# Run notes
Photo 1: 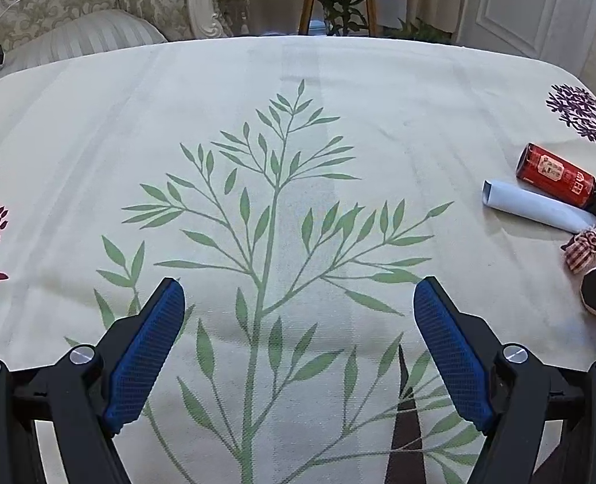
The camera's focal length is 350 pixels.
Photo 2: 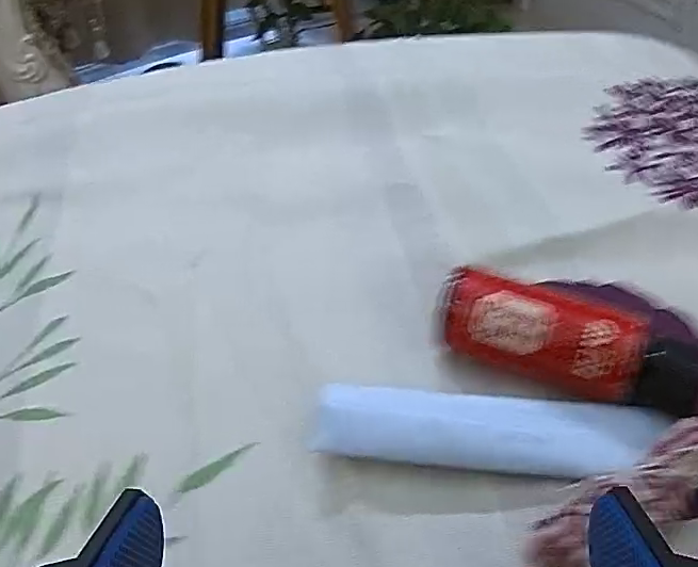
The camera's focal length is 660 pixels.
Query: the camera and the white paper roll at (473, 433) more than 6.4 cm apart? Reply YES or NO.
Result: YES
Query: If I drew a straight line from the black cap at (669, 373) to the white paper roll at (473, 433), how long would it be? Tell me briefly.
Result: I get 5.2 cm.
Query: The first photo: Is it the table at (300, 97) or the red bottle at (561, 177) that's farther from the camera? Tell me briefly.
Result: The table is deeper.
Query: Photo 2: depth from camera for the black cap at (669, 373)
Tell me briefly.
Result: I'd estimate 14.8 cm.
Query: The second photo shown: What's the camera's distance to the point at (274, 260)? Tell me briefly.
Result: Around 20.7 cm.
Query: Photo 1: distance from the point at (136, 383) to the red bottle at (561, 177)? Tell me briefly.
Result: Approximately 23.0 cm.
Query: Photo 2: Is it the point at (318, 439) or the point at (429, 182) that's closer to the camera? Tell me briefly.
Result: That's the point at (318, 439).
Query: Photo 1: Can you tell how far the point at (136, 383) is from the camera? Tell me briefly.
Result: Roughly 7.8 cm.
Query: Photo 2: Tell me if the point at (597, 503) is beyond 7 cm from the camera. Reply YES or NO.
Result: YES
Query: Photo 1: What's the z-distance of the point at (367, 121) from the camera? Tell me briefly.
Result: The depth is 22.4 cm.
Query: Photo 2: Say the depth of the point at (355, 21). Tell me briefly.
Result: It's roughly 131.2 cm from the lens.
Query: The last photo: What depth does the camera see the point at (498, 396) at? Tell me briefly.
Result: 16.5 cm, roughly.
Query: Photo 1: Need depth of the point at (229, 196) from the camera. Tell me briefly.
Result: The camera is 18.5 cm from the point at (229, 196).
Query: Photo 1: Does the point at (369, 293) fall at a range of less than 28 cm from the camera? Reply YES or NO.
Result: YES
